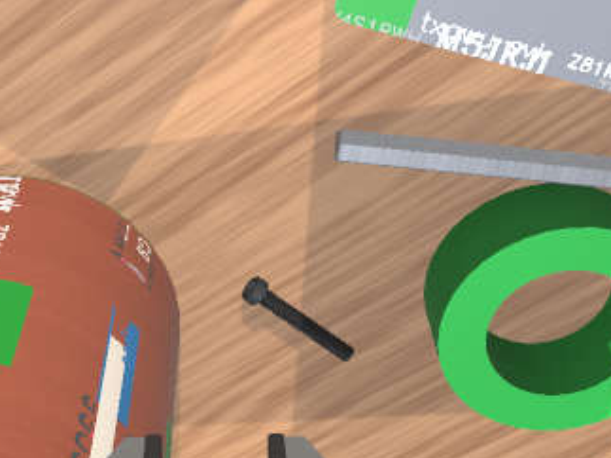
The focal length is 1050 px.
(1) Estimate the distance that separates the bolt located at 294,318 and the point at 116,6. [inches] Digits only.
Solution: 3.1
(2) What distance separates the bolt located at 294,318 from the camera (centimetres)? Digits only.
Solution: 23.7
